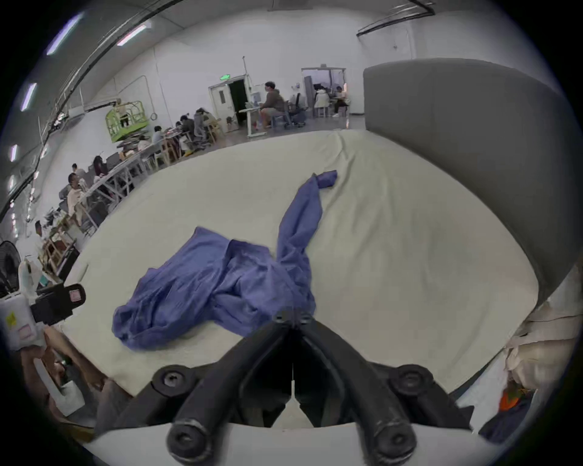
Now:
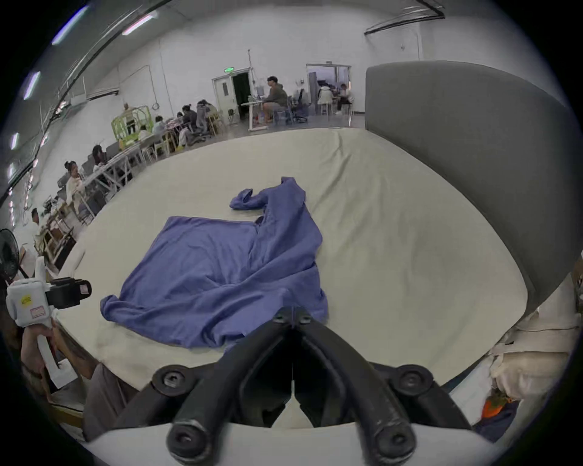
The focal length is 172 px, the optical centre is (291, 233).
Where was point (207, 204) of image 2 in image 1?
[213, 211]
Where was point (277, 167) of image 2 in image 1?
[282, 172]
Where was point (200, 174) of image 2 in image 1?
[204, 182]
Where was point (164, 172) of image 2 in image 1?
[166, 181]
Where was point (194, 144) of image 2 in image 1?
[194, 152]
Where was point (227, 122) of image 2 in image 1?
[225, 130]
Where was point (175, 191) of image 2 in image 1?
[179, 200]
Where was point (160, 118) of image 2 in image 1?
[159, 128]
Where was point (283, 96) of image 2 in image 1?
[280, 101]
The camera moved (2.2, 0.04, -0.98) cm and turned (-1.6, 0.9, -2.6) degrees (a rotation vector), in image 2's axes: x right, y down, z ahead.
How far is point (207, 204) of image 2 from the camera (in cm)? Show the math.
In image 1: (213, 211)
Lens distortion: too large to triangulate
Estimated depth ≈ 48.6 cm
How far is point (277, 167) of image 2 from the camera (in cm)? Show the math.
In image 1: (282, 172)
Lens distortion: small
With the camera's turn undone = (282, 172) rotated by (1.6, -0.9, 2.6) degrees = (282, 166)
Shift in x = 282 - 277 = 5 px, too small to triangulate
Estimated depth ≈ 62.0 cm
